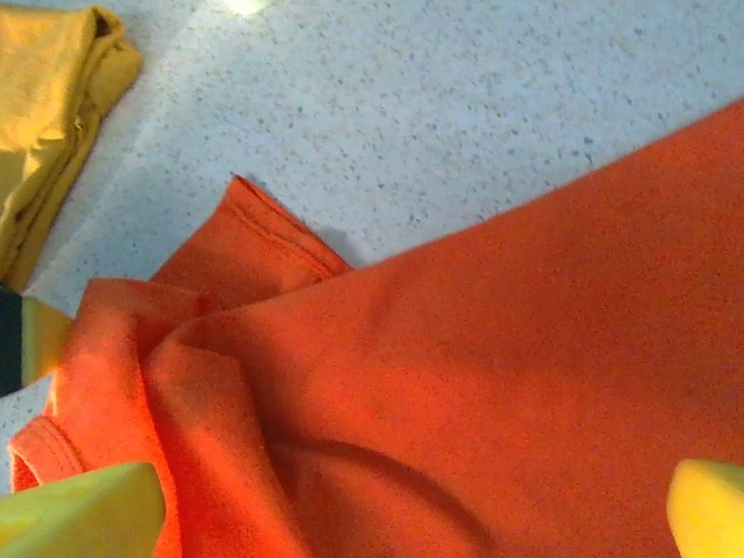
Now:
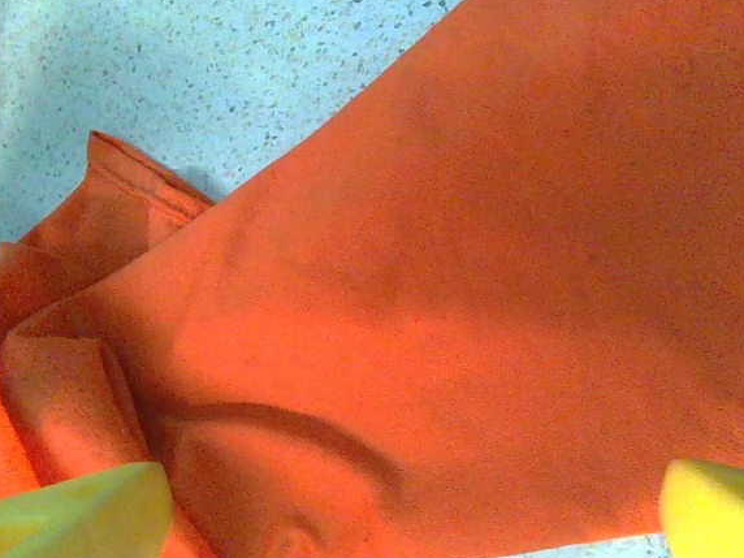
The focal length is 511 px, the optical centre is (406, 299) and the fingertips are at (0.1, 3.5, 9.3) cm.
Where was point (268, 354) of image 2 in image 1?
[392, 408]
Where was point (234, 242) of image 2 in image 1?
[381, 304]
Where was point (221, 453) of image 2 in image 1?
[333, 487]
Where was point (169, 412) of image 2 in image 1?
[292, 442]
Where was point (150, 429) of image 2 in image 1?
[274, 454]
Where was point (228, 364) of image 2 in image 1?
[353, 410]
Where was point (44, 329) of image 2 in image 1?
[191, 341]
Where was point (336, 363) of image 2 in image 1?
[452, 429]
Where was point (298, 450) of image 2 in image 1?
[402, 499]
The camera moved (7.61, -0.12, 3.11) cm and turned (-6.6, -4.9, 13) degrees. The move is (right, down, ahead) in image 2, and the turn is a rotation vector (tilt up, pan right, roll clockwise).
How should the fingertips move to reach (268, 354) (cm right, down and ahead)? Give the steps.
Match in image 1: (392, 408)
Lens distortion: small
With the camera's turn undone = (392, 408) rotated by (6.6, 4.9, -13) degrees = (453, 344)
Disparity in x = 453 - 268 = 185 px
Pixels from centre = 453 - 406 = 47 px
Depth = (focal length * move right - pixels from centre * move ahead) / disparity = (511 * 7.61 - 47 * 3.11) / 185 = (3888.71 - 146.17) / 185 = 3742.54 / 185 = 20.2 cm
Right of the camera = (x - centre x) * depth / focal length = (268 - 406) * 20.2 / 511 = -5.5 cm
Down from the camera = (y - centre y) * depth / focal length = (354 - 299) * 20.2 / 511 = 2.2 cm
From the fingertips = (right, down, depth) - fingertips = (-5.5, 2.2, 20.2) - (0.1, 3.5, 9.3) = (-5.6, -1.3, 10.9) cm
Between the fingers? no
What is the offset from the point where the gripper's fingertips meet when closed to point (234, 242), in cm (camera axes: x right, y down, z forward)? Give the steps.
Match in image 1: (381, 304)
Lens distortion: small
With the camera's turn undone = (381, 304) rotated by (6.6, 4.9, -13) degrees = (419, 246)
Disparity in x = 419 - 234 = 185 px
Pixels from centre = 419 - 406 = 13 px
Depth = (focal length * move right - pixels from centre * move ahead) / disparity = (511 * 7.61 - 13 * 3.11) / 185 = (3888.71 - 40.43) / 185 = 3848.28 / 185 = 20.8 cm
Right of the camera = (x - centre x) * depth / focal length = (234 - 406) * 20.8 / 511 = -7.0 cm
Down from the camera = (y - centre y) * depth / focal length = (242 - 299) * 20.8 / 511 = -2.3 cm
From the fingertips = (right, down, depth) - fingertips = (-7.0, -2.3, 20.8) - (0.1, 3.5, 9.3) = (-7.1, -5.8, 11.5) cm
Between the fingers? no
